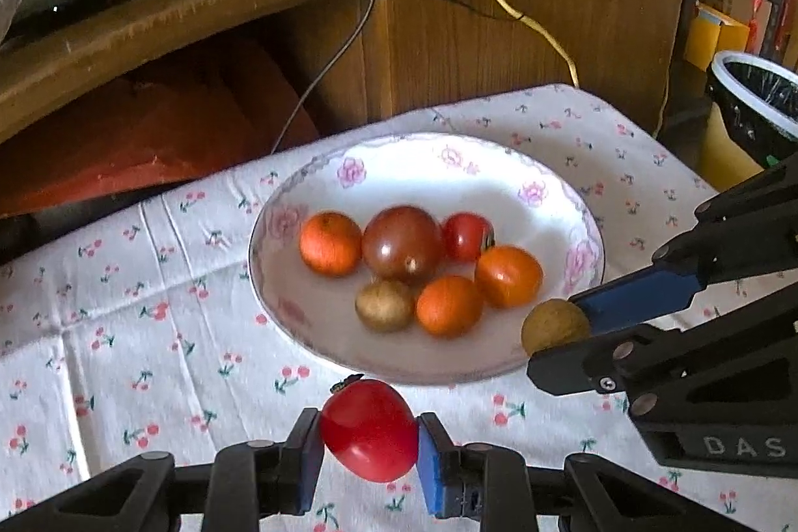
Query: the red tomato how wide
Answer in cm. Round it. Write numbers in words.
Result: Three centimetres
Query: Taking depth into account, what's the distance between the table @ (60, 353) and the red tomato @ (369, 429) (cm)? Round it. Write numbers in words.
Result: Twenty centimetres
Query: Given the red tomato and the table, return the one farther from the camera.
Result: The table
